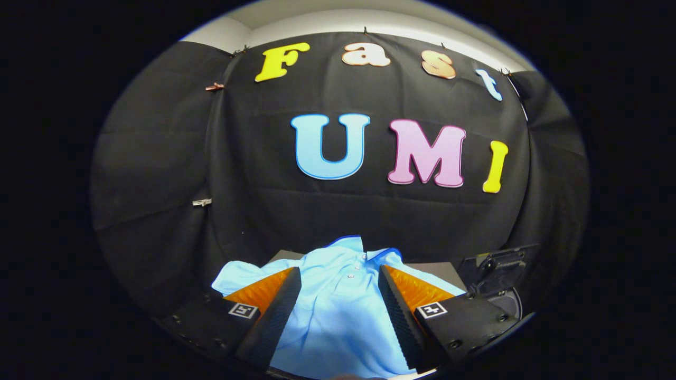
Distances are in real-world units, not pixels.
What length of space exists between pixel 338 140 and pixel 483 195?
810 millimetres

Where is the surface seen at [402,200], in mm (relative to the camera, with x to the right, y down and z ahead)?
(260, 37, 718)

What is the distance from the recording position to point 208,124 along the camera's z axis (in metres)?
0.608

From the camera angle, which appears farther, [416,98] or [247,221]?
[247,221]

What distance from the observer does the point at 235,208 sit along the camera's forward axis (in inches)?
30.97

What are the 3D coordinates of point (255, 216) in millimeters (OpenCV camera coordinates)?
(-451, 141, 793)

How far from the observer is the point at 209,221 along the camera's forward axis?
0.713 metres

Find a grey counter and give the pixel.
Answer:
(438,271)

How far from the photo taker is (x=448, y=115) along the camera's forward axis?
618mm

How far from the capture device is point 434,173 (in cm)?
68.1

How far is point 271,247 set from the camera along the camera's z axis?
0.825 metres

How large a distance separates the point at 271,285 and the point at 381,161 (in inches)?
26.46

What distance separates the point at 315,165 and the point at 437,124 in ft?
1.992

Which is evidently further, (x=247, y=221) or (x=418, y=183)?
(x=247, y=221)

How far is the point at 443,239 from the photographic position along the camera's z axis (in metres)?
0.731

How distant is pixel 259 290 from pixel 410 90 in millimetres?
905

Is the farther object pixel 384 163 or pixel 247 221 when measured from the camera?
pixel 247 221

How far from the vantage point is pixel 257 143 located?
0.712 metres

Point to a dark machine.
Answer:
(499, 274)
